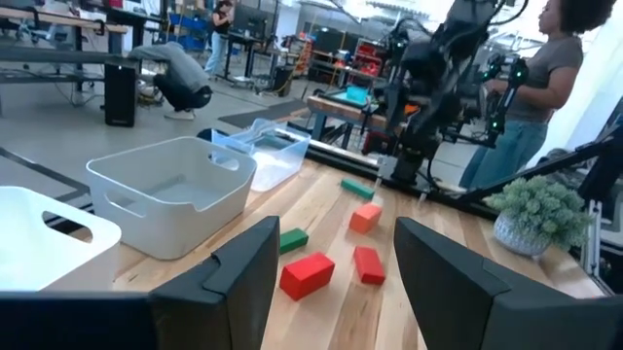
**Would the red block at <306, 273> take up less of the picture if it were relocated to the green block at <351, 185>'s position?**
yes

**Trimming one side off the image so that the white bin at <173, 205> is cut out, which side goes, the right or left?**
left

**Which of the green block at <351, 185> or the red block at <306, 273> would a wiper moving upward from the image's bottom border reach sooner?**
the red block

